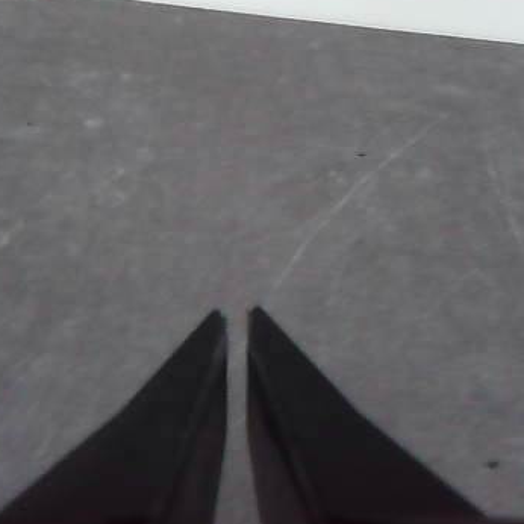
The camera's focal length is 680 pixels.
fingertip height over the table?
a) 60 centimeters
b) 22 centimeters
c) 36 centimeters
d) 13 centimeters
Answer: d
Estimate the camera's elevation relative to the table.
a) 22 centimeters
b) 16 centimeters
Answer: a
